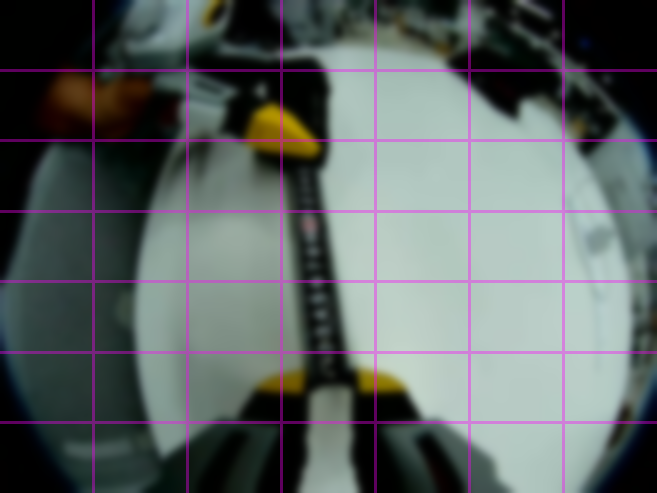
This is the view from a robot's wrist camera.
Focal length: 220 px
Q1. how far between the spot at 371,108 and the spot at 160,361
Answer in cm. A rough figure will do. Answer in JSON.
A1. {"estimate_cm": 32}

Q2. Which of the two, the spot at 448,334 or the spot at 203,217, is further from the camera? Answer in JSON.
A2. {"estimate": "spot at 203,217"}

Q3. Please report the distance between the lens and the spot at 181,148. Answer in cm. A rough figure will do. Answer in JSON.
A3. {"estimate_cm": 19}

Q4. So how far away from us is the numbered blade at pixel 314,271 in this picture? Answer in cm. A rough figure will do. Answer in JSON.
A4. {"estimate_cm": 13}

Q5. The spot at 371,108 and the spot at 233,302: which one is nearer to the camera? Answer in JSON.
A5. {"estimate": "spot at 233,302"}

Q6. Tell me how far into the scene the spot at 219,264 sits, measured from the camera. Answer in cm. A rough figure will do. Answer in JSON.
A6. {"estimate_cm": 15}

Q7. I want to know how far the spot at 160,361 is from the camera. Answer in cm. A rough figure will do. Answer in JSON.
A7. {"estimate_cm": 12}

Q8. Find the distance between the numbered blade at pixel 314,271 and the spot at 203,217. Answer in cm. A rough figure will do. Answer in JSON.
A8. {"estimate_cm": 11}

